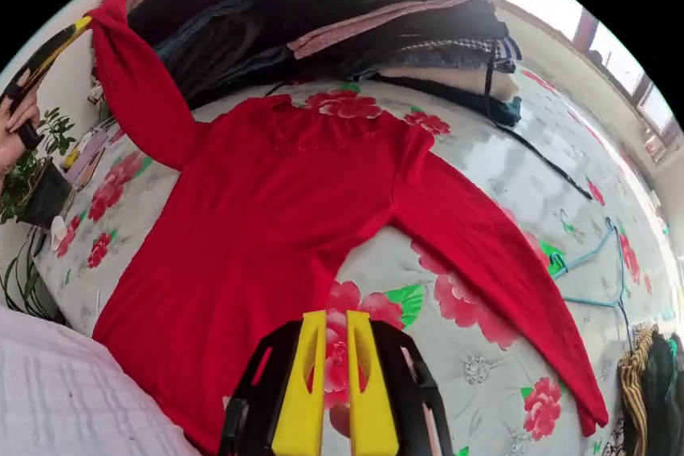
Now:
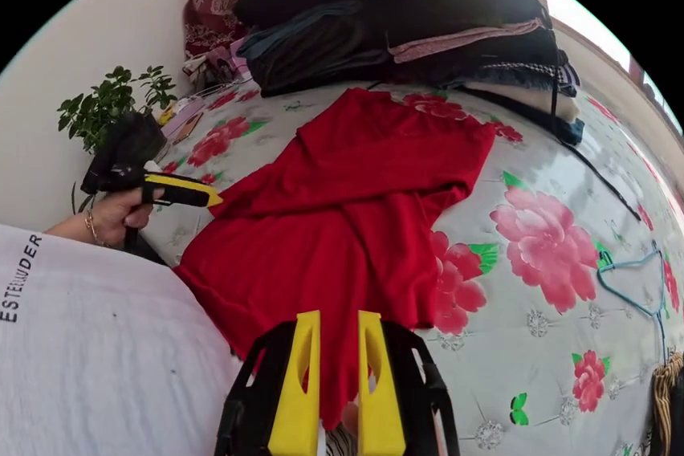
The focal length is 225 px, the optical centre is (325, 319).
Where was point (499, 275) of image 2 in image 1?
[426, 324]
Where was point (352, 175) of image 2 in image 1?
[240, 222]
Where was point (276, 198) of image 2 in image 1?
[164, 265]
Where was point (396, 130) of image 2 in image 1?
[294, 146]
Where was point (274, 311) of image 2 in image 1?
[185, 408]
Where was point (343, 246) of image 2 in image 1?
[237, 325]
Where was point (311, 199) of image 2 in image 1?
[198, 263]
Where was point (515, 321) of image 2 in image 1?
[449, 375]
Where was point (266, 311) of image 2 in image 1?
[177, 409]
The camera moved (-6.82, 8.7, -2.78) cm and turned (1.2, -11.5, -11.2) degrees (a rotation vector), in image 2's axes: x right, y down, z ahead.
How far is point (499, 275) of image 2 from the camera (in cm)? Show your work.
In image 1: (426, 324)
Lens distortion: too large to triangulate
Estimated depth ≈ 22.3 cm
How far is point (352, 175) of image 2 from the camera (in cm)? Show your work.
In image 1: (240, 222)
Lens distortion: too large to triangulate
Estimated depth ≈ 29.2 cm
